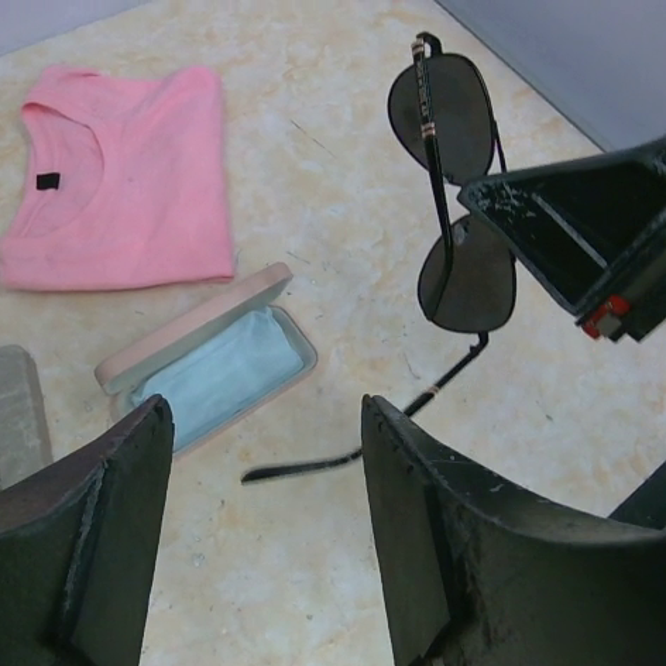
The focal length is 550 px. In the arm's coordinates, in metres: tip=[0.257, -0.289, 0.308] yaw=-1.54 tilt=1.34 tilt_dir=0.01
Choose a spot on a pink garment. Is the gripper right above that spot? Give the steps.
Pink garment: at (136, 215)
Going straight down, the gripper lands at: (239, 540)
Error right in the image ≈ -0.099 m
Error up in the image ≈ 0.267 m
Image right, in the arm's axes = (cos(yaw), sin(yaw)) = (cos(-1.54), sin(-1.54)) = (0.031, -1.000)
Image up, in the arm's axes = (-sin(yaw), cos(yaw)) = (1.000, 0.031)
Move = error right × image right + error up × image up = -0.099 × (0.031, -1.000) + 0.267 × (1.000, 0.031) = (0.264, 0.107) m
New position = tip + move = (0.257, -0.289) + (0.264, 0.107) = (0.521, -0.182) m
Distance to move = √(0.264² + 0.107²) = 0.285 m
Lined up (within 0.02 m)? 0.285 ≥ 0.02, so no
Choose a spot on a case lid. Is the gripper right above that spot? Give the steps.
Case lid: at (126, 367)
Going straight down, the gripper lands at: (239, 540)
Error right in the image ≈ -0.080 m
Error up in the image ≈ 0.099 m
Image right, in the arm's axes = (cos(yaw), sin(yaw)) = (cos(-1.54), sin(-1.54)) = (0.031, -1.000)
Image up, in the arm's axes = (-sin(yaw), cos(yaw)) = (1.000, 0.031)
Move = error right × image right + error up × image up = -0.080 × (0.031, -1.000) + 0.099 × (1.000, 0.031) = (0.097, 0.083) m
New position = tip + move = (0.257, -0.289) + (0.097, 0.083) = (0.354, -0.206) m
Distance to move = √(0.097² + 0.083²) = 0.128 m
Lined up (within 0.02 m)? 0.128 ≥ 0.02, so no
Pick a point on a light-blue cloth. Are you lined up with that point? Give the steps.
Light-blue cloth: at (249, 359)
Going straight down, the gripper lands at: (239, 540)
Error right in the image ≈ 0.004 m
Error up in the image ≈ 0.141 m
Image right, in the arm's axes = (cos(yaw), sin(yaw)) = (cos(-1.54), sin(-1.54)) = (0.031, -1.000)
Image up, in the arm's axes = (-sin(yaw), cos(yaw)) = (1.000, 0.031)
Move = error right × image right + error up × image up = 0.004 × (0.031, -1.000) + 0.141 × (1.000, 0.031) = (0.141, 0.000) m
New position = tip + move = (0.257, -0.289) + (0.141, 0.000) = (0.398, -0.289) m
Distance to move = √(0.141² + 0.000²) = 0.141 m
Lined up (within 0.02 m)? 0.141 ≥ 0.02, so no
